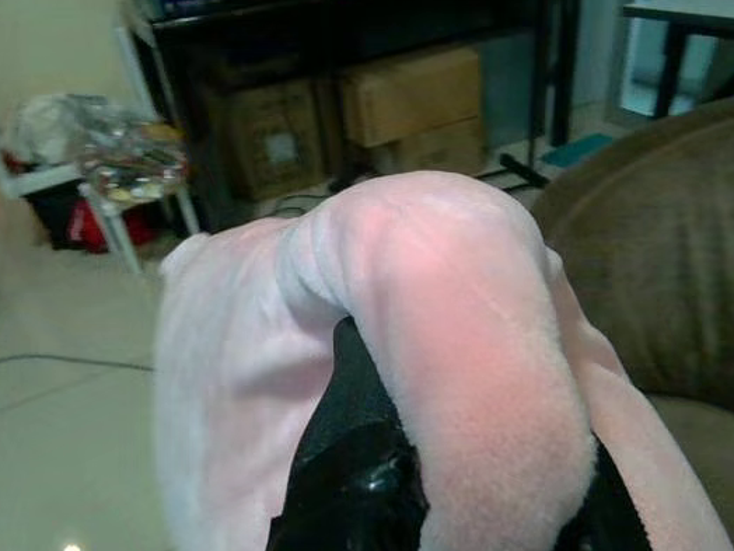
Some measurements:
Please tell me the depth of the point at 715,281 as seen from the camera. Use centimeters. 58.1cm
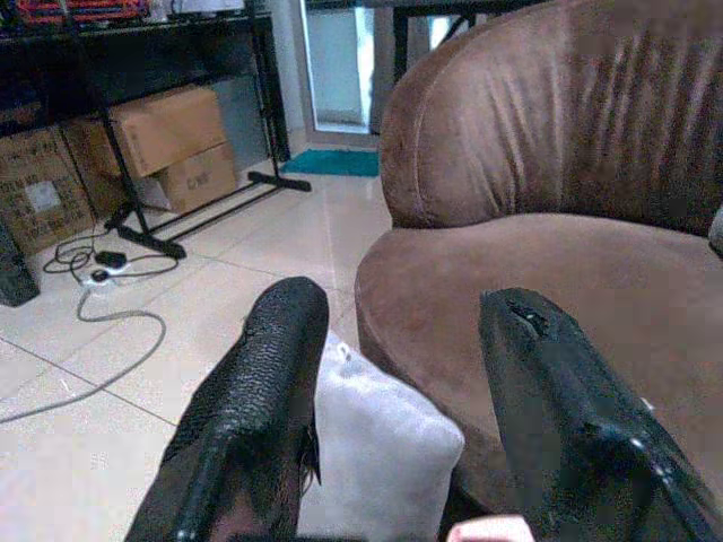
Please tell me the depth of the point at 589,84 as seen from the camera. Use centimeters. 75.3cm
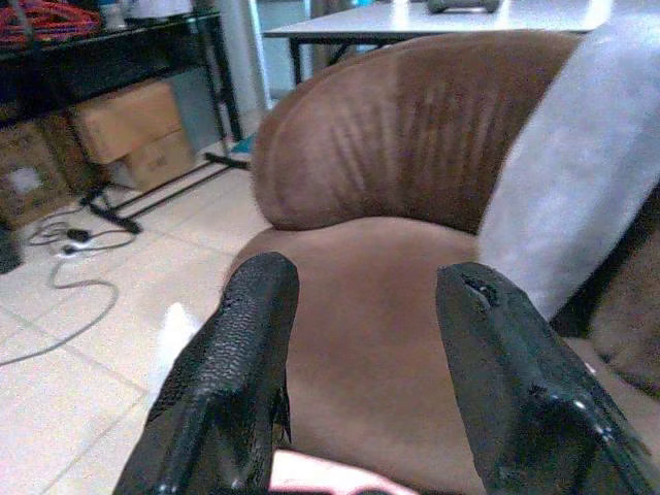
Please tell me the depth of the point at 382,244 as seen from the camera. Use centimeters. 83.5cm
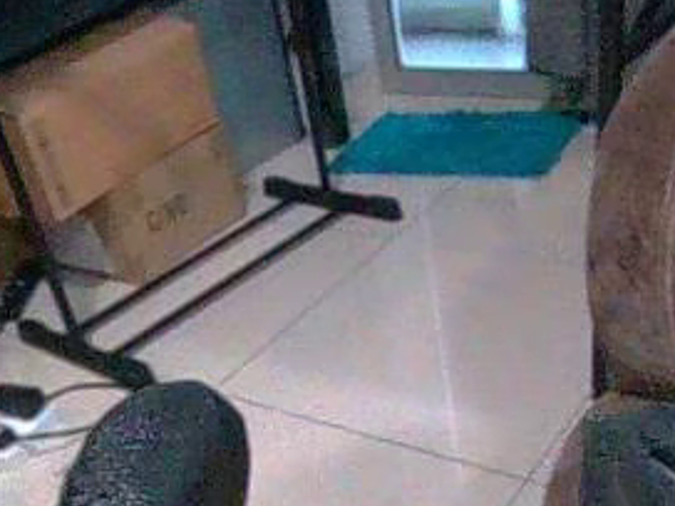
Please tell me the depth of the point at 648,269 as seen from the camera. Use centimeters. 76.7cm
